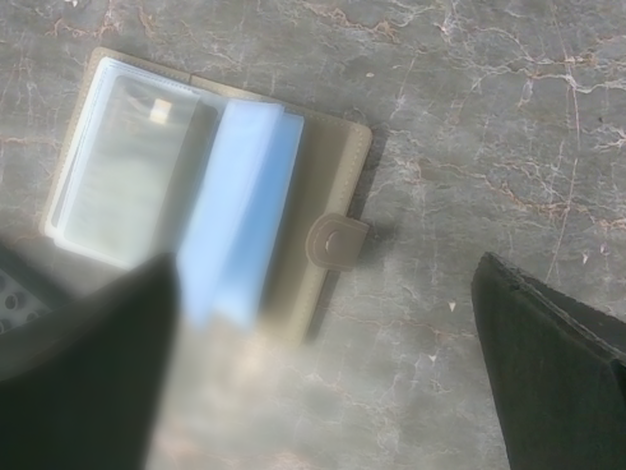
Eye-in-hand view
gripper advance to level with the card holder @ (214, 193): 7.8 centimetres.
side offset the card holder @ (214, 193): 5.1 centimetres to the left.
